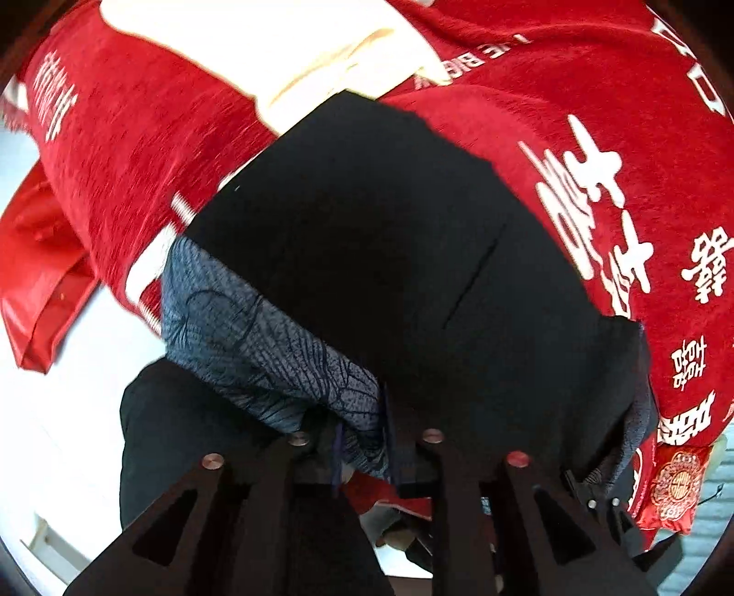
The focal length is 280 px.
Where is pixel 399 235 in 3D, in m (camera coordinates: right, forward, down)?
(0.017, 0.122, -0.033)

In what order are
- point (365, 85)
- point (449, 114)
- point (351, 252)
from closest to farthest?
point (351, 252) → point (365, 85) → point (449, 114)

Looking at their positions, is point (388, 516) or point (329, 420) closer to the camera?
point (329, 420)

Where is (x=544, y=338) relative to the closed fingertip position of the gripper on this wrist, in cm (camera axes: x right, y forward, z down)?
(11.6, 2.0, -1.7)

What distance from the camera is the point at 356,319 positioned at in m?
0.114

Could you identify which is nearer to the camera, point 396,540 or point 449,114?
point 449,114

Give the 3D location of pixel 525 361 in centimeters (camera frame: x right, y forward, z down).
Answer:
(9.7, 14.4, 3.0)

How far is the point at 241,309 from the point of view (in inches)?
3.68

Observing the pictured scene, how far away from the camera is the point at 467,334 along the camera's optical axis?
0.130m

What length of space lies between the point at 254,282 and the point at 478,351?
108 millimetres

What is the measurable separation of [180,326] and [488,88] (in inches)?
16.98

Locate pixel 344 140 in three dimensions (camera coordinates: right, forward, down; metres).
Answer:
(-0.008, 0.119, -0.083)

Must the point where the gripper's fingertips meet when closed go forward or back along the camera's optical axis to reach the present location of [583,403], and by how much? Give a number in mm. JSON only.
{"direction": "forward", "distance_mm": 39}

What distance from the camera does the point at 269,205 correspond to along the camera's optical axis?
10.7cm

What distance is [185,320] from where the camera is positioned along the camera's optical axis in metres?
0.093

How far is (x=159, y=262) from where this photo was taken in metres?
0.130

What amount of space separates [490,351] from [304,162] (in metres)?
0.129

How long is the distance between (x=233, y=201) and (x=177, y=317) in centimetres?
5.2

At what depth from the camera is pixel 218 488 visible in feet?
0.178

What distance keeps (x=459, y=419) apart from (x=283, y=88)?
22.7cm

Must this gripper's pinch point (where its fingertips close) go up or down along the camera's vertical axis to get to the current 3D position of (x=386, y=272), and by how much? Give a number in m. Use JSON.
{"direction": "up", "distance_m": 0.051}

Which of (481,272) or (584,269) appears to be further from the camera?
(584,269)

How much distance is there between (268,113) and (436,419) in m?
0.201

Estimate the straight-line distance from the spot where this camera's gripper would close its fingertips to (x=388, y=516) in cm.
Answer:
60.6

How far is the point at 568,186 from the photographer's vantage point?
0.279 m

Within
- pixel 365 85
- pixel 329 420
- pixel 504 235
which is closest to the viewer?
pixel 329 420

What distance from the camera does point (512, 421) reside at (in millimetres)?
141
